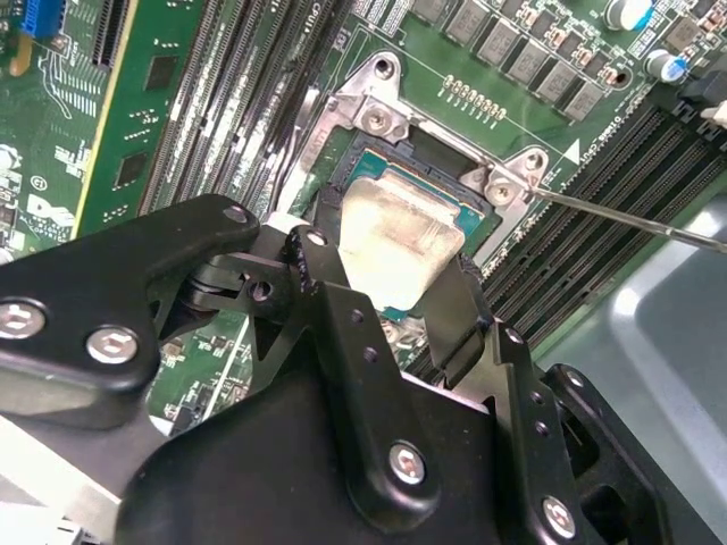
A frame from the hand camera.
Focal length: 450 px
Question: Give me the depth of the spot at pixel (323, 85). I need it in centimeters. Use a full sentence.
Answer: The camera is separated from the spot at pixel (323, 85) by 13.1 centimeters.

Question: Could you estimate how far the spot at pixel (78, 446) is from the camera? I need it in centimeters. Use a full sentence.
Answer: The spot at pixel (78, 446) is at a depth of 5.6 centimeters.

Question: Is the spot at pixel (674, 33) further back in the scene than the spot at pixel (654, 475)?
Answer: yes

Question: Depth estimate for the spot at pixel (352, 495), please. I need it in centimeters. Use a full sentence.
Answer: The range from the camera to the spot at pixel (352, 495) is 6.0 centimeters.

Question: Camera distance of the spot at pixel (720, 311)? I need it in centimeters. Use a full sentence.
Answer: The spot at pixel (720, 311) sits 14.0 centimeters from the camera.

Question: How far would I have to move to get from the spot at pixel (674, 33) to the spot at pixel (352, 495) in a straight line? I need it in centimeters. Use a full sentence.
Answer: Taking depth into account, the spot at pixel (674, 33) and the spot at pixel (352, 495) are 14.3 centimeters apart.

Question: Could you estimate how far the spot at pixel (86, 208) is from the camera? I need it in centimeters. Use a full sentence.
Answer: As far as I can tell, the spot at pixel (86, 208) is 11.9 centimeters from the camera.

